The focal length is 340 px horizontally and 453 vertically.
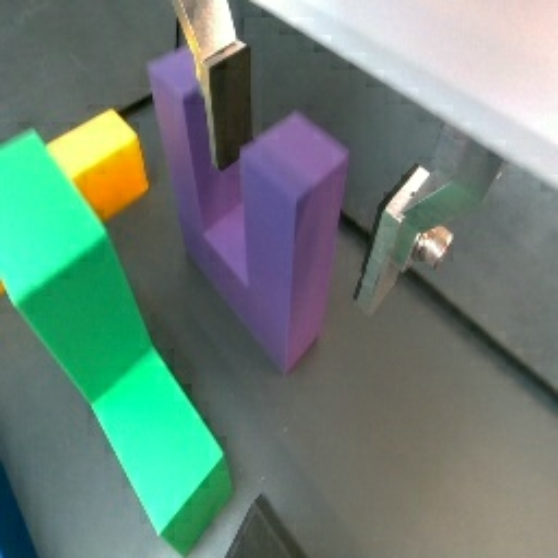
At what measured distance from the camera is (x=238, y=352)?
20.4 cm

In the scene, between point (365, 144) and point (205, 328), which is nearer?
point (205, 328)

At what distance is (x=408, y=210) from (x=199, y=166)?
0.365 ft

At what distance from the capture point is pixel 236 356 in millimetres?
203

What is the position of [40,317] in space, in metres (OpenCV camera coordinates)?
(-0.073, 0.008, 0.106)

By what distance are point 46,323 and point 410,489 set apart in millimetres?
168

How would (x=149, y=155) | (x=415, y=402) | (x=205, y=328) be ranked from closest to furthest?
(x=415, y=402) < (x=205, y=328) < (x=149, y=155)

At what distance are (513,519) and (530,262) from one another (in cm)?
10.4

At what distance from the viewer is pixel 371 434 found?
0.18 m

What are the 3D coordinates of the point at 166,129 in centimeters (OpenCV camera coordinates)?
(-5.5, -5.9, 17.7)

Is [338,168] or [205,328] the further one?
[205,328]

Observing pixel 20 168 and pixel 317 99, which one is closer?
pixel 20 168

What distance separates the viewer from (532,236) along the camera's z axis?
0.19 meters

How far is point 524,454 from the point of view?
0.18 meters

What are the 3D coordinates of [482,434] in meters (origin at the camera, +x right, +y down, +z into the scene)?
(0.114, 0.062, 0.182)

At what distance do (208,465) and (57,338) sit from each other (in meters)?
0.06

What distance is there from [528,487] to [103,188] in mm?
289

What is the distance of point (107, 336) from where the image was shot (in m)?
0.13

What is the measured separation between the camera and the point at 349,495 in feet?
0.55

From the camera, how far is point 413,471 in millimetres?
173

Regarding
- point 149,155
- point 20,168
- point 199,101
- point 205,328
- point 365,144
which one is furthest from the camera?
point 149,155

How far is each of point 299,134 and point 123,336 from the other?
0.09 metres

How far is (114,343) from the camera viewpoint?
13.5 centimetres
